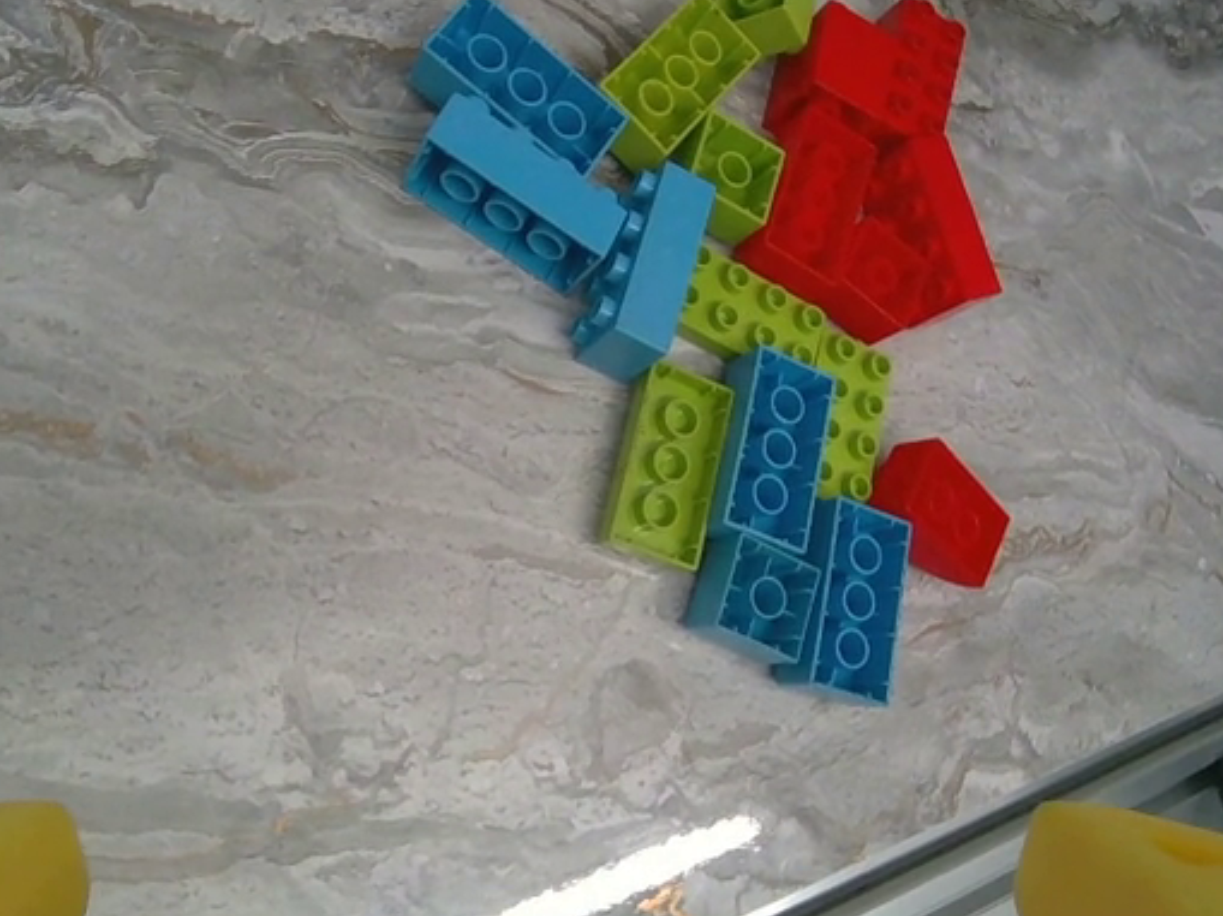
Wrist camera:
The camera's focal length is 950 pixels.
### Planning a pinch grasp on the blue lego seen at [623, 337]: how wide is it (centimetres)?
2.6 cm

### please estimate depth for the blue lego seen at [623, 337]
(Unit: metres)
0.288 m

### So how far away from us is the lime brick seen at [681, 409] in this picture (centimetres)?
31.3 cm

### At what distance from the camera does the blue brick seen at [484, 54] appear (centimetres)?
29.9 cm

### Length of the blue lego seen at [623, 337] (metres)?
0.069 m

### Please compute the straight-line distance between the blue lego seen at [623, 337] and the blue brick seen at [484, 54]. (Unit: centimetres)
10.3 cm

